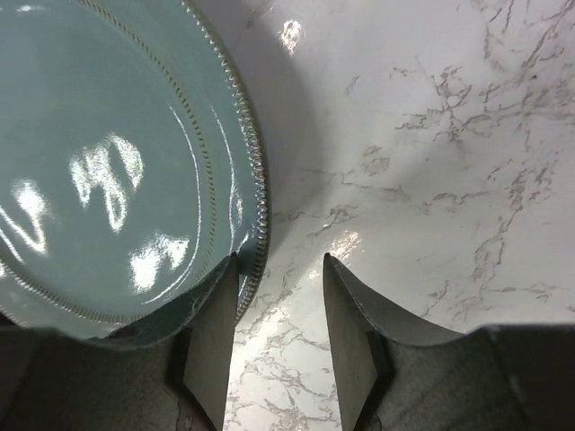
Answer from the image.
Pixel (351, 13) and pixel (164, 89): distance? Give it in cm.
About 9.1 centimetres, straight-line.
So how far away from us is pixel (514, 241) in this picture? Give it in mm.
It's about 150 millimetres away.
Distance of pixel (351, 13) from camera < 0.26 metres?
Yes.
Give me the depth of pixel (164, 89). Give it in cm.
Roughly 16.7 centimetres from the viewpoint.
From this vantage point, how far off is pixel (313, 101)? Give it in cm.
Somewhere near 15.6 centimetres.
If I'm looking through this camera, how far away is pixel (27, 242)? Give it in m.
About 0.223 metres from the camera.
